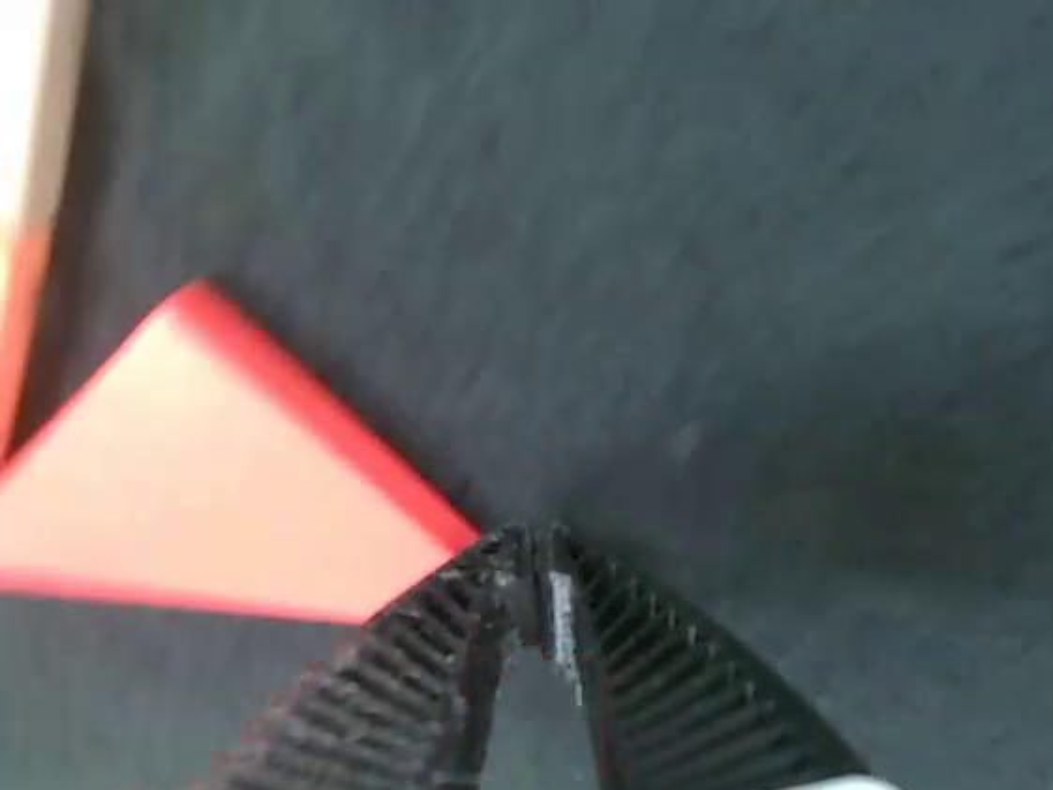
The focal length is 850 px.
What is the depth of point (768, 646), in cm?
13.4
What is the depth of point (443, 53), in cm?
9.2
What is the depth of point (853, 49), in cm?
9.0
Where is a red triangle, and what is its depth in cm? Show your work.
Position in the image: (201, 479)
Endpoints: (72, 402), (301, 618)
Span in pixels = √((301 − 72)² + (618 − 402)²) = 315 px
Real span ≈ 4.6 cm
Depth = focal length × real span ÷ span in pixels = 850 × 4.6 ÷ 315 = 12.4 cm
